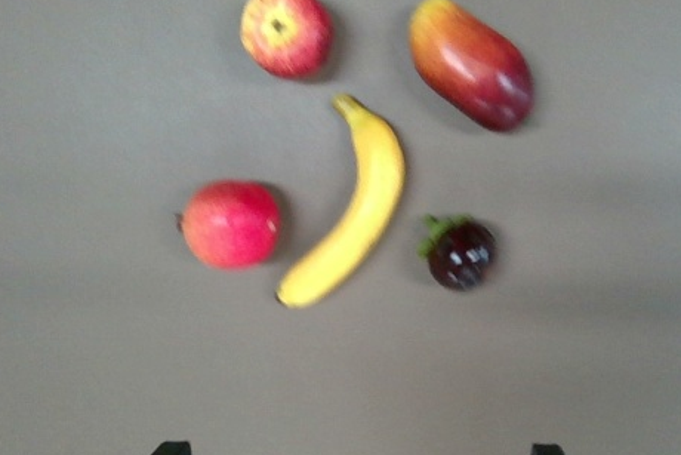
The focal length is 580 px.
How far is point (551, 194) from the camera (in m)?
0.503
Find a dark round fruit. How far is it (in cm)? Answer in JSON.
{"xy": [459, 257], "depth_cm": 46.8}
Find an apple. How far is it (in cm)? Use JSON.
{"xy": [284, 24], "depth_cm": 43.1}
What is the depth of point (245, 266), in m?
0.490
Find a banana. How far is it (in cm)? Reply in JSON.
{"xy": [321, 271], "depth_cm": 49.7}
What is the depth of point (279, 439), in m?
0.572
